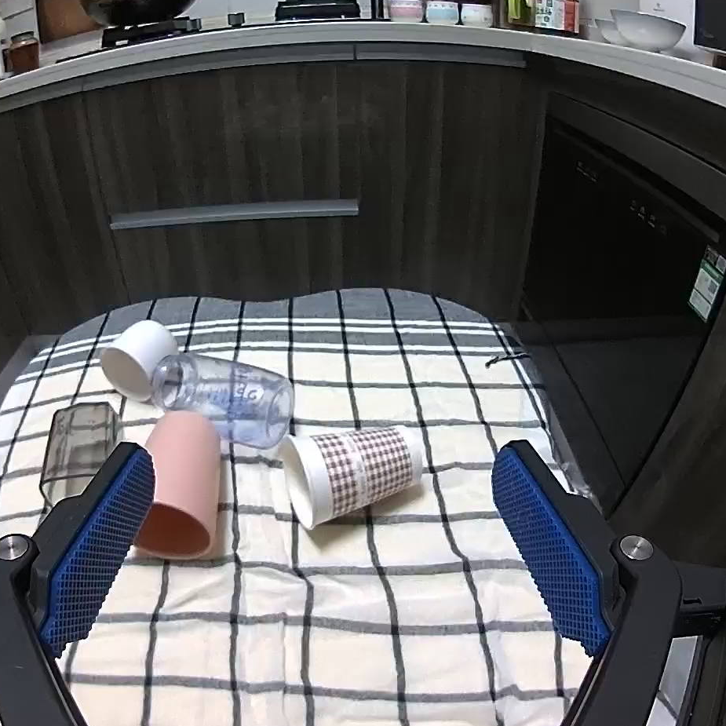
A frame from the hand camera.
Starting at the pink cup at x=178, y=530 in the picture, which direction, left or right, leads horizontally to the patterned paper cup at x=339, y=472?
Right
If the patterned paper cup at x=339, y=472 were in the middle of the frame, which direction, right or left, would the camera turn to put the pink cup at x=178, y=530 there instead?
Left
